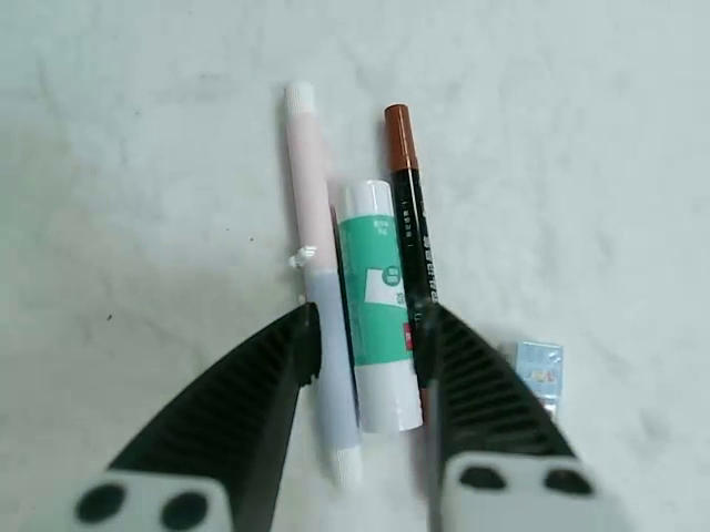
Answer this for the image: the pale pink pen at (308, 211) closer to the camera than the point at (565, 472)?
no
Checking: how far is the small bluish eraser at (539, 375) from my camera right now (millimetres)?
The small bluish eraser at (539, 375) lies at roughly 167 mm from the camera.
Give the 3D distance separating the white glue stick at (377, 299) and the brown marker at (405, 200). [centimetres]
A string stretched from the white glue stick at (377, 299) to the brown marker at (405, 200) would measure 3.9 cm.
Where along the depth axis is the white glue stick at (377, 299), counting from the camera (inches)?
Seen from the camera, the white glue stick at (377, 299) lies at a depth of 6.6 in.
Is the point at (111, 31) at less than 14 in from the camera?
yes
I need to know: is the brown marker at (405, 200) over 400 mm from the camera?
no
